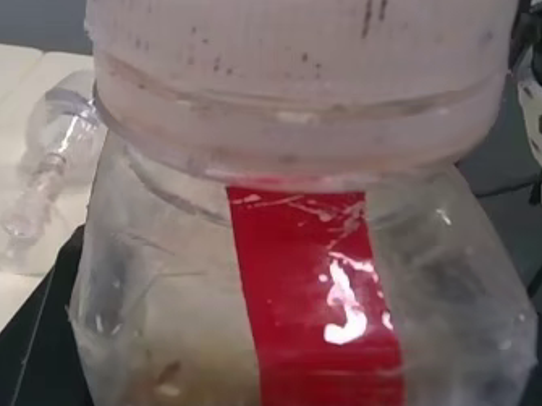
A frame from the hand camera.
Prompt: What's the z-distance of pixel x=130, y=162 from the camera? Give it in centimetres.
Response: Depth: 6.3 cm.

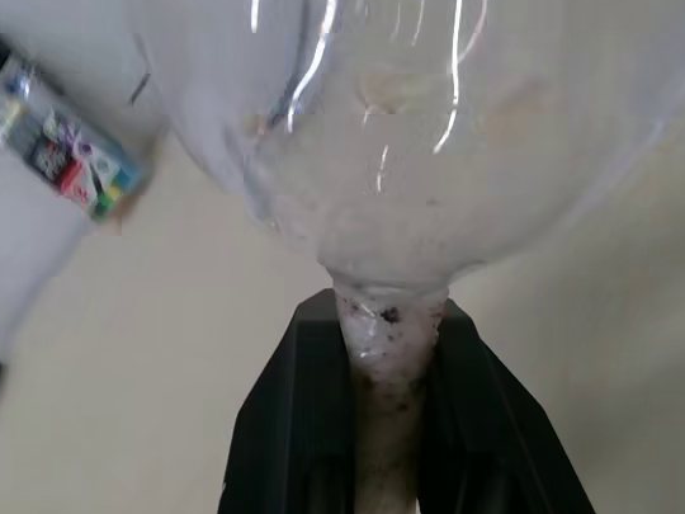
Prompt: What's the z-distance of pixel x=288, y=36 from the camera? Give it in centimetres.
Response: Depth: 7.1 cm.

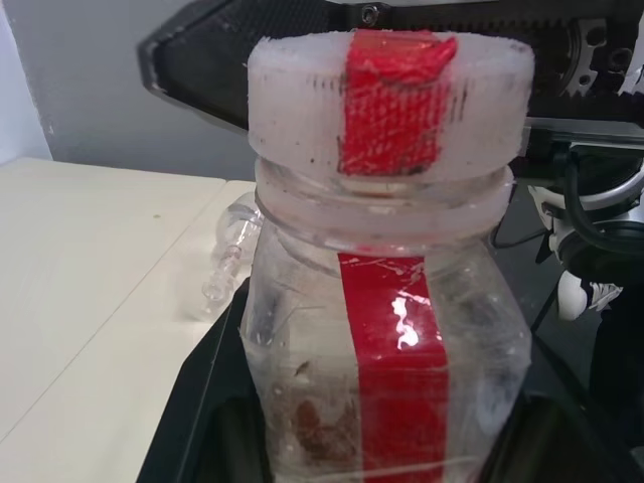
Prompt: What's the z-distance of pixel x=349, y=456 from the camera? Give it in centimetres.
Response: Depth: 6.0 cm.

